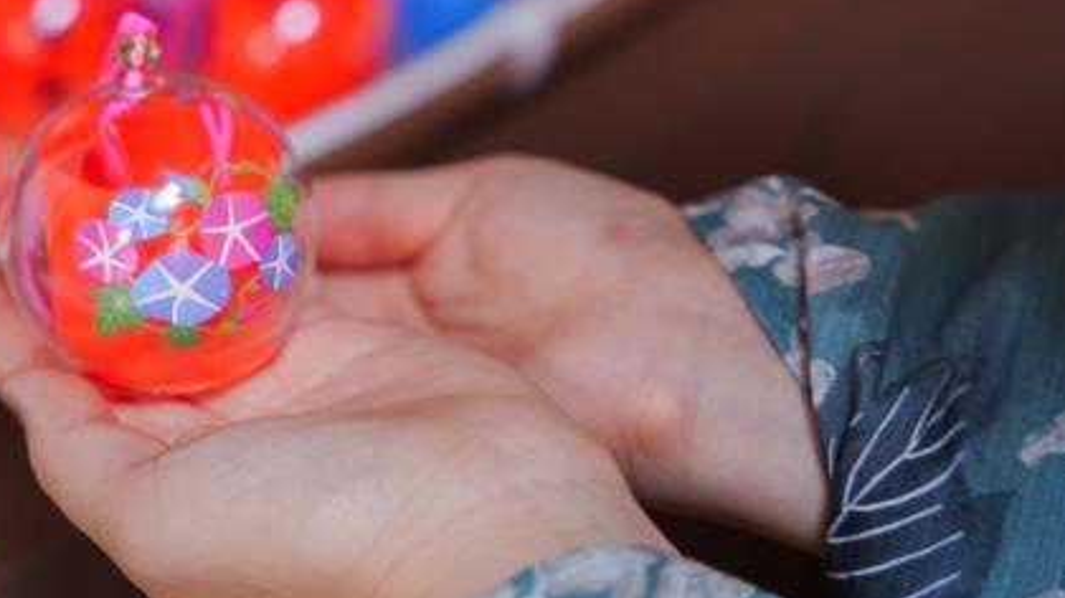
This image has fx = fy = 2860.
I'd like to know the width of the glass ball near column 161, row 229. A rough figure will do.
5 cm.
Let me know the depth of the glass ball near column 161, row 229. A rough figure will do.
48 cm.
